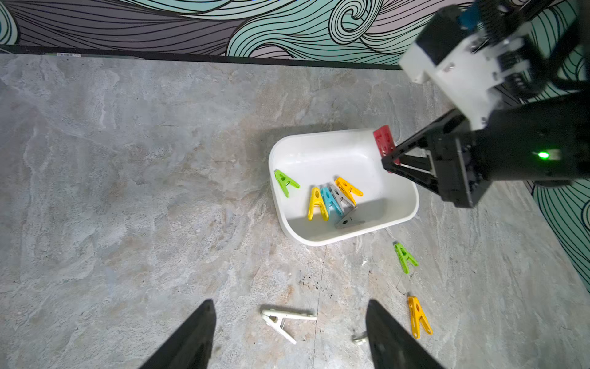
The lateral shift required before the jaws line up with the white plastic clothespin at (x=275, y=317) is 2.2 cm left.
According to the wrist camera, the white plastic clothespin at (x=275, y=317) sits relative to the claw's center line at 19.5 cm down.
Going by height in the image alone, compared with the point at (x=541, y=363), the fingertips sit higher.
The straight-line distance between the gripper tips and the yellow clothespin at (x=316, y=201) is 26.8 cm.
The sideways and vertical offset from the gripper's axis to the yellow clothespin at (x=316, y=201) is 4.4 cm right and 9.3 cm down.
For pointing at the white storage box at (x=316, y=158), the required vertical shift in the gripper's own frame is down.
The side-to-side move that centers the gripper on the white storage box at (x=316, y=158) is 4.9 cm right.
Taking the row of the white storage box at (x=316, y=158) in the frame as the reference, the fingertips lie below it.
